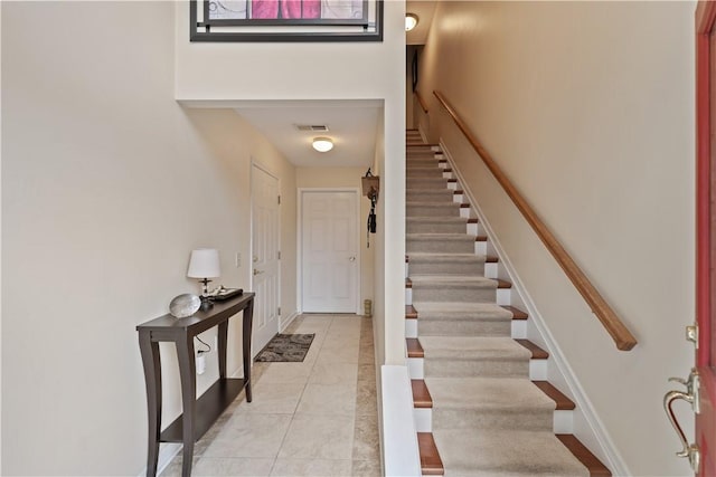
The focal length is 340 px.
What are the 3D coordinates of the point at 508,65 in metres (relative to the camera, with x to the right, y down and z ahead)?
(1.16, -1.34, 2.65)

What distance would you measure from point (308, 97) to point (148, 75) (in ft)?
2.76

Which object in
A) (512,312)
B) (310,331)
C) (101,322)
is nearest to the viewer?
(101,322)

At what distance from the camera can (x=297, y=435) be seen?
7.28 feet

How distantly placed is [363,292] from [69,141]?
425cm

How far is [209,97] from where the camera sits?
2.04 meters

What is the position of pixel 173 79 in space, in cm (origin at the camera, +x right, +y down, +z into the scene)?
(-108, -94, 201)

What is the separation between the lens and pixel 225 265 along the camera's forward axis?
2803mm

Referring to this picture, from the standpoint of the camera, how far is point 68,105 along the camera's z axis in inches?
53.3

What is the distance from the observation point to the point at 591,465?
5.09 ft

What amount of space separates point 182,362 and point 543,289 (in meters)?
2.10

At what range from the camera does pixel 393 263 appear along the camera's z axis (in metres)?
1.92

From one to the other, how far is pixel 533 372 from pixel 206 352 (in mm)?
2212

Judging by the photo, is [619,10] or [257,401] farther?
[257,401]

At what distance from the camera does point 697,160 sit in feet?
2.38

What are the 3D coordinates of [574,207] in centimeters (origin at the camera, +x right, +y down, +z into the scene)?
(114, -16, 180)

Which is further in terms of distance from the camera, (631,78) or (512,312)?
(512,312)

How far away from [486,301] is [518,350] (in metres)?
0.54

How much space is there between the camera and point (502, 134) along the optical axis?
9.04 ft

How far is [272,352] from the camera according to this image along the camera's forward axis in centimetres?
370

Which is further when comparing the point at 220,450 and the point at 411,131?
the point at 411,131

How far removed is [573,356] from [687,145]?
45.9 inches

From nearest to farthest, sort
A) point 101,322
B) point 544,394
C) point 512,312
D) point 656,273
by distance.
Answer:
point 656,273 → point 101,322 → point 544,394 → point 512,312
